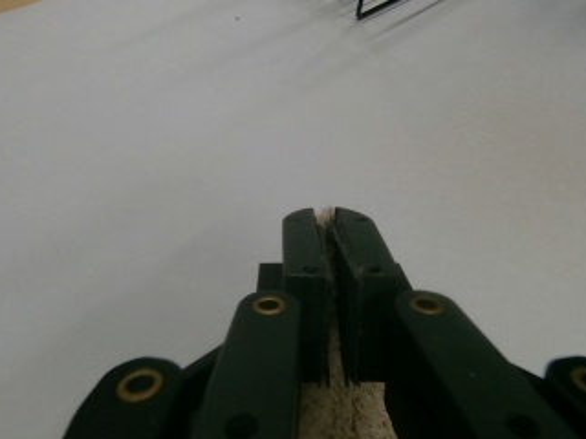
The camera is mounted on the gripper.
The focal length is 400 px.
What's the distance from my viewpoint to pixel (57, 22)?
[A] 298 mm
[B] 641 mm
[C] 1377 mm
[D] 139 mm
A
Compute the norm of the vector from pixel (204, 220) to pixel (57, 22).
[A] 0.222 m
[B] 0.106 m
A
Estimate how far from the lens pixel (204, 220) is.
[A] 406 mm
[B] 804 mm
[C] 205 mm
C
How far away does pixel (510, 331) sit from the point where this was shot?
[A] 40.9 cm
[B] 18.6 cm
B
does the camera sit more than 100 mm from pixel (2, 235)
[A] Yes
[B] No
A
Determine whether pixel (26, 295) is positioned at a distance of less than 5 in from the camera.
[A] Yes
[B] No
B
